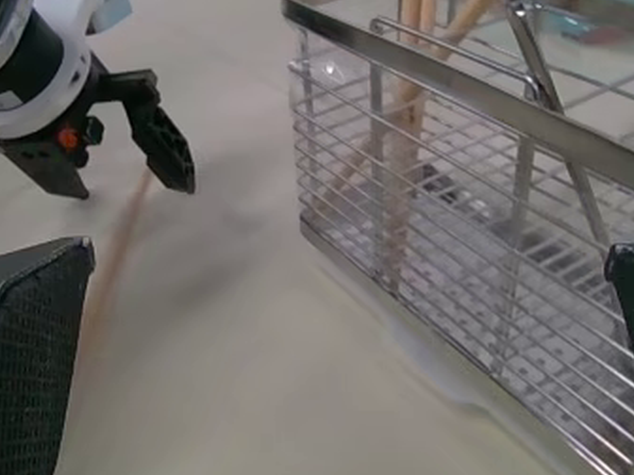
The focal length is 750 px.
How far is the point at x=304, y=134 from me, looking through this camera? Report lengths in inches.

13.7 in.

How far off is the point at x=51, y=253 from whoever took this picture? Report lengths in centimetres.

8.7 cm.

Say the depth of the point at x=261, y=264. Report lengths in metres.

0.383 m.

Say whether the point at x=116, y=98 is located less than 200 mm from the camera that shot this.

No.

